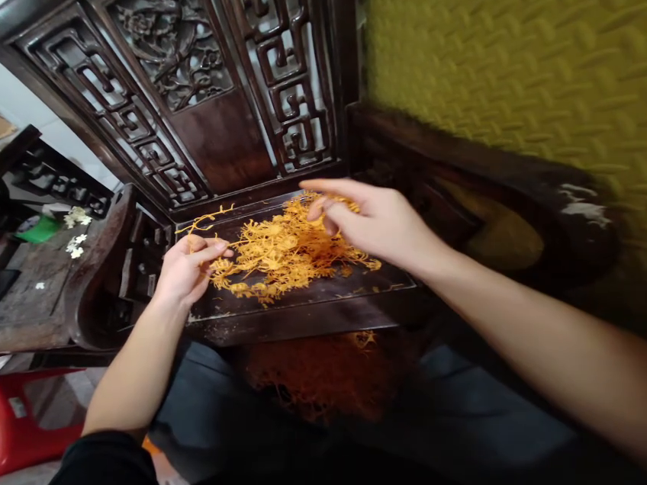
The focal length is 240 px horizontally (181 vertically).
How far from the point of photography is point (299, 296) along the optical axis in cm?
52.5

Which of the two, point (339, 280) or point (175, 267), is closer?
point (175, 267)

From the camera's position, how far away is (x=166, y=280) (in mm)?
248

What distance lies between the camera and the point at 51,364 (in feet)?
1.470

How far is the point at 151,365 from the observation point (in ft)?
0.784

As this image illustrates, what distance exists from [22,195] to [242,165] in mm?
643

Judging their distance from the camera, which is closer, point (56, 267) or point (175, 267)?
point (175, 267)

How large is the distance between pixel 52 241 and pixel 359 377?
34.04 inches

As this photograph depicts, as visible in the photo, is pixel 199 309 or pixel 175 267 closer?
pixel 175 267

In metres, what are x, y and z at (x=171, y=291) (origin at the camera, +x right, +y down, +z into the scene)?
(-0.175, 0.081, 0.248)

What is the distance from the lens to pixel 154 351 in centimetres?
24.1

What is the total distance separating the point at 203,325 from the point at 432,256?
1.489 feet

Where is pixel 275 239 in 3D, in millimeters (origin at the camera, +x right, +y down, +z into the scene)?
(-63, -5, 335)

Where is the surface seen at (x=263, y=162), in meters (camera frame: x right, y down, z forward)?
(-0.143, -0.263, 0.591)

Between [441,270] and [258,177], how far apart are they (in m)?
0.516

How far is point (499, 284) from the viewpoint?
0.260 meters

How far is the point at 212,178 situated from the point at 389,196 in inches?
19.28

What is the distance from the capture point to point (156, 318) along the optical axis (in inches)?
9.48

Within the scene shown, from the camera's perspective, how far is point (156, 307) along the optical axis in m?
0.241

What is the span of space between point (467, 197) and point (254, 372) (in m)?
0.739

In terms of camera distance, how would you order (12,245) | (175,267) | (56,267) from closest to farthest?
(175,267) → (56,267) → (12,245)

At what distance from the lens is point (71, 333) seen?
0.245m

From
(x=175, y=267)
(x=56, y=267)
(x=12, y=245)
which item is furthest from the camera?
(x=12, y=245)
